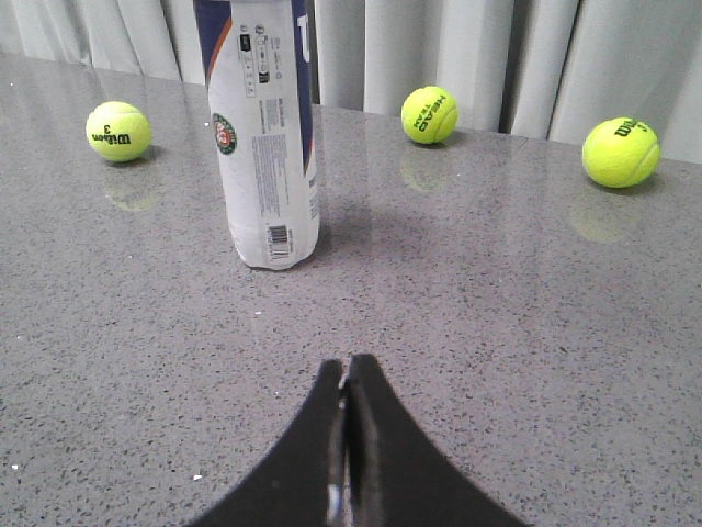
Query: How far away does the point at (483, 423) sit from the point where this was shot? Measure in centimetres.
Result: Approx. 30.7 cm.
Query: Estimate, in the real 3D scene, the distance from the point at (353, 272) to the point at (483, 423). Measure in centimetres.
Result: Approx. 16.6 cm.
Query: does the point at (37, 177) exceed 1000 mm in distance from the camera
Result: No.
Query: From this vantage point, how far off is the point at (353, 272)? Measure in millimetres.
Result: Approx. 434 mm.
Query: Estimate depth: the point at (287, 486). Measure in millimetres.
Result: Approx. 68 mm.
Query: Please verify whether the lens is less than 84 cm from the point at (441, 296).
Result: Yes.
